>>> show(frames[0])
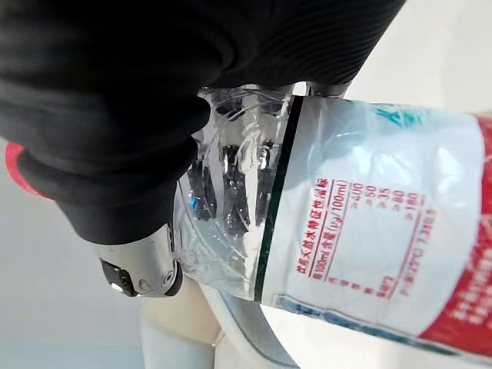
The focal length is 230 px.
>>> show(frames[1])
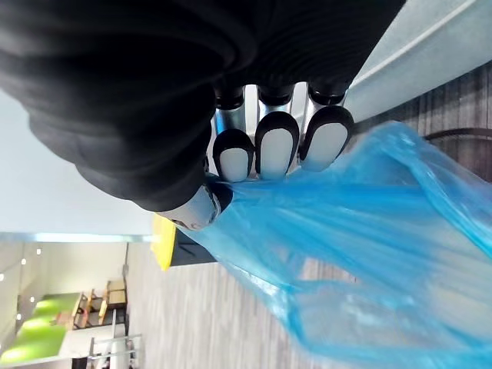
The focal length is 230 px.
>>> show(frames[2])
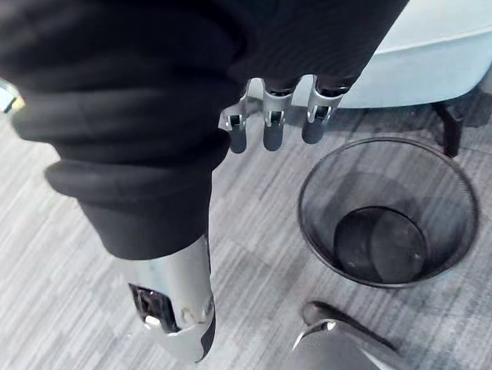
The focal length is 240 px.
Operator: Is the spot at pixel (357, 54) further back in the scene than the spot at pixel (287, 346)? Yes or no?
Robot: No
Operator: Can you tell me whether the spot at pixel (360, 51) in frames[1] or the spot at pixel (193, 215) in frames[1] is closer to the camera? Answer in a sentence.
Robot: The closer one is the spot at pixel (360, 51) in frames[1].
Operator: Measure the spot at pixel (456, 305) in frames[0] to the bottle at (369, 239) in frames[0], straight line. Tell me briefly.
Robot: About 3.0 centimeters.
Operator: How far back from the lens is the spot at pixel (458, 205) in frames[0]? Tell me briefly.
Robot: Roughly 6.3 centimeters.
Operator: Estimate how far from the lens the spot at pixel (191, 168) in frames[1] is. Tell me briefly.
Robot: Maybe 7.5 centimeters.
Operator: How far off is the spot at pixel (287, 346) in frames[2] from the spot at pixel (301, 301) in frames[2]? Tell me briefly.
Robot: Straight line: 9.1 centimeters.
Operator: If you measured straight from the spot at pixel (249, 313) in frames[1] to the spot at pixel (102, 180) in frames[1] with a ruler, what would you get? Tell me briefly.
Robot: Close to 97.8 centimeters.
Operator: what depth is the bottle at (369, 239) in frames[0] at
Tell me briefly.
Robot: 6.8 centimeters.
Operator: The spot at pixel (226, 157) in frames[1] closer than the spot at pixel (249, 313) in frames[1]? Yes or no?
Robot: Yes
